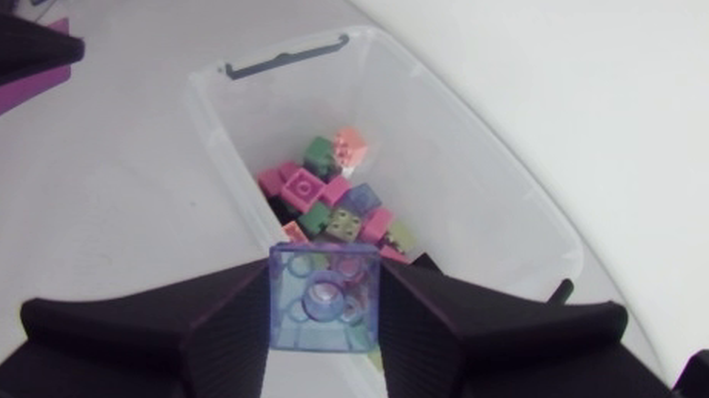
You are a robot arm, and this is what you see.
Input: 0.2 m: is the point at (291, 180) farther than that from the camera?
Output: Yes.
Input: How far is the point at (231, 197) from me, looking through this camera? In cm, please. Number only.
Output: 37.7
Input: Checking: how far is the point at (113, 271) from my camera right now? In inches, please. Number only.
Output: 11.8
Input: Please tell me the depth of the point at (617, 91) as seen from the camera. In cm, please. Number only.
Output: 34.3
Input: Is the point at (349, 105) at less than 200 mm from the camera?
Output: No.
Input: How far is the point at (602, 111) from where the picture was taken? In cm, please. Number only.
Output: 37.5
